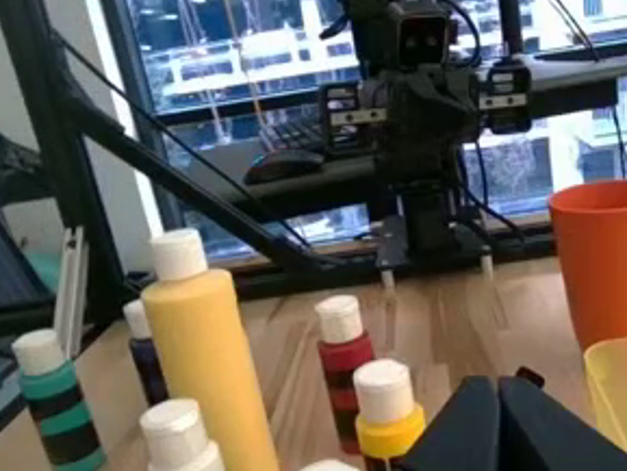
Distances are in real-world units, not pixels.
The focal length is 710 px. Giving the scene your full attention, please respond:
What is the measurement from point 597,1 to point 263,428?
359.5 cm

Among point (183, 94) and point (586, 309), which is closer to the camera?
point (586, 309)

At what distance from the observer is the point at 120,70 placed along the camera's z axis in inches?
148.82

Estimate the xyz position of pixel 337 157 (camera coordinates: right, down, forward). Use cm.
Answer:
(4.3, -12.4, 115.0)

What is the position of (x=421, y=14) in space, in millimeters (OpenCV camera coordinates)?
(90, -179, 577)

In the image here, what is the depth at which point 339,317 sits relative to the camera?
1.404 feet

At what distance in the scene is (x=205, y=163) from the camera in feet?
4.36

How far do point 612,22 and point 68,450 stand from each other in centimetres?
361.8

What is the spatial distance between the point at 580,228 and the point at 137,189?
3.51m

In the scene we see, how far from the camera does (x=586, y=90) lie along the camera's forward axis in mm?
1161

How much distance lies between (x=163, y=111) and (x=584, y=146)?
2.17 metres

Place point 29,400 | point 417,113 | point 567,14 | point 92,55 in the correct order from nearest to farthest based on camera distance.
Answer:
point 29,400 → point 417,113 → point 567,14 → point 92,55

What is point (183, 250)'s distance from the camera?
15.64 inches

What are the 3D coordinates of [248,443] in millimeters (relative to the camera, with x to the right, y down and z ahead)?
(-37, 123, 419)

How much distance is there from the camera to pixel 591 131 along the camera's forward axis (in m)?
3.30

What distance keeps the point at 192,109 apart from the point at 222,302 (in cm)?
358.4

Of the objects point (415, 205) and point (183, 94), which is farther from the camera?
point (183, 94)

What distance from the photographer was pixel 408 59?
593 mm

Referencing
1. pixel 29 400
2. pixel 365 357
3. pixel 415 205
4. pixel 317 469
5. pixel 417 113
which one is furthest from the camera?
pixel 415 205

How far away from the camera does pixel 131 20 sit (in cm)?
381.6

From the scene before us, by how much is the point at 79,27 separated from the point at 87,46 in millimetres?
91

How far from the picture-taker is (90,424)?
50.6cm

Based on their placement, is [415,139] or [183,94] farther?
[183,94]
